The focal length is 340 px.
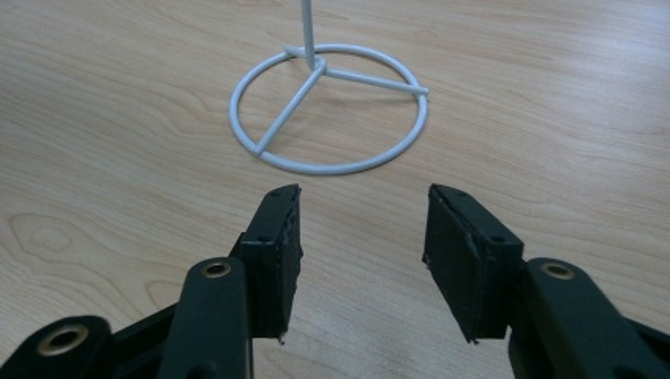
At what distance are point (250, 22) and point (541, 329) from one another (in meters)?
0.329

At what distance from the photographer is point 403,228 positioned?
0.177 m

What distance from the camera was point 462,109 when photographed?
232 mm

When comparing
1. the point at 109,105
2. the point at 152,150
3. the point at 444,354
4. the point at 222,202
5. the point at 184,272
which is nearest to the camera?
the point at 444,354

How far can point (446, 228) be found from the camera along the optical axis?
0.300ft

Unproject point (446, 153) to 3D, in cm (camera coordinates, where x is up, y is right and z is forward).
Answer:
(2.2, 6.8, 20.8)

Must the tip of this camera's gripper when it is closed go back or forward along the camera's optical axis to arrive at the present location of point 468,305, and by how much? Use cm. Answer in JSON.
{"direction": "back", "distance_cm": 3.3}

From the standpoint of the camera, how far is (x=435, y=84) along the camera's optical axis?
250mm

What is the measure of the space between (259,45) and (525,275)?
28.0cm

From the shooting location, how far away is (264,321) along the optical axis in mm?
77

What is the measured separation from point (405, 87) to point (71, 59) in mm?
274

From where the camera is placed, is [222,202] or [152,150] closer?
[222,202]

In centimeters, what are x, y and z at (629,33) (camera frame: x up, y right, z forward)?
(13.1, 24.8, 28.5)

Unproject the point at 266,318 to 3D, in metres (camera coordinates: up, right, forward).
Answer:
(-0.029, -0.015, 0.077)

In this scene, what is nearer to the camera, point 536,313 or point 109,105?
point 536,313

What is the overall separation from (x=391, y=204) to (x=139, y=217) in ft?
0.449

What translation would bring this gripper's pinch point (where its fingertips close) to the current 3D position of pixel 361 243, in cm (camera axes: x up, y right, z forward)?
(-1.9, 0.5, 6.0)

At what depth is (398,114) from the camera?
231 millimetres

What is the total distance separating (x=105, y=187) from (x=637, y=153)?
317 millimetres

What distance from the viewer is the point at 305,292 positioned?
0.158 m

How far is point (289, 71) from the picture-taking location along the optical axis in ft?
0.864

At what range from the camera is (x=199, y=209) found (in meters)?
0.188

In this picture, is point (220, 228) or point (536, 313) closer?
point (536, 313)

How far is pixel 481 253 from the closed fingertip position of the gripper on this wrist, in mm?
45

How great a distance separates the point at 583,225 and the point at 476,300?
0.458 feet

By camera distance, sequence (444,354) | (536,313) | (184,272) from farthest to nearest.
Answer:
(184,272)
(444,354)
(536,313)

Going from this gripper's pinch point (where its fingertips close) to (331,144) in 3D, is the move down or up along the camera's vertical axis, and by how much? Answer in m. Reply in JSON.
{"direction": "up", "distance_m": 0.037}
